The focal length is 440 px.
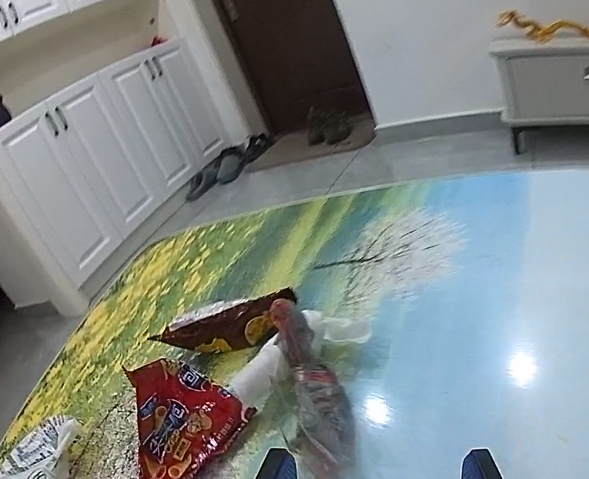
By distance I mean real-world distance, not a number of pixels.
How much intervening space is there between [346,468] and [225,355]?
14.7 centimetres

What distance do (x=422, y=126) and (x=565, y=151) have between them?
2.247 feet

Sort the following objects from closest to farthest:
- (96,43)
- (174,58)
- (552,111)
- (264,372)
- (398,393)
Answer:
(398,393)
(264,372)
(552,111)
(96,43)
(174,58)

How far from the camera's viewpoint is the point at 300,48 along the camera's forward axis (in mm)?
2565

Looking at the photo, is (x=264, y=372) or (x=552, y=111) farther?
(x=552, y=111)

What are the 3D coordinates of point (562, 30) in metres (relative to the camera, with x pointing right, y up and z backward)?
(0.921, 0.863, -1.302)

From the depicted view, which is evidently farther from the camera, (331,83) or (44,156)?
(331,83)

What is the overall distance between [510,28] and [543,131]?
46.1 cm

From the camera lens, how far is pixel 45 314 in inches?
85.73

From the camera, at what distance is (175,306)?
1.373ft

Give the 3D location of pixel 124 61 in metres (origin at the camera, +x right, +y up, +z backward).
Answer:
(-0.964, 1.027, -2.181)

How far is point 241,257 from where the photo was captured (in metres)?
0.443

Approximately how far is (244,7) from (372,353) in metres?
2.822

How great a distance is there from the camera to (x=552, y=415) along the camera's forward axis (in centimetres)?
16.6

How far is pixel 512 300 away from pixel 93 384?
367 millimetres

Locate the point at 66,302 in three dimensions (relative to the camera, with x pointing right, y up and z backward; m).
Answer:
(-1.084, -0.223, -1.864)

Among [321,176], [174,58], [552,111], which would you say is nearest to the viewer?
[552,111]

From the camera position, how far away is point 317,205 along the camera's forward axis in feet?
1.551

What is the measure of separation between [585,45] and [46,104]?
2.185 meters

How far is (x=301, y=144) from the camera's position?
8.423 feet

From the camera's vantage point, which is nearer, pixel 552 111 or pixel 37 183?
pixel 552 111

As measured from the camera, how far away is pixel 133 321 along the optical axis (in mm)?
438

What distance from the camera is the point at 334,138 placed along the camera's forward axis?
2.341 m
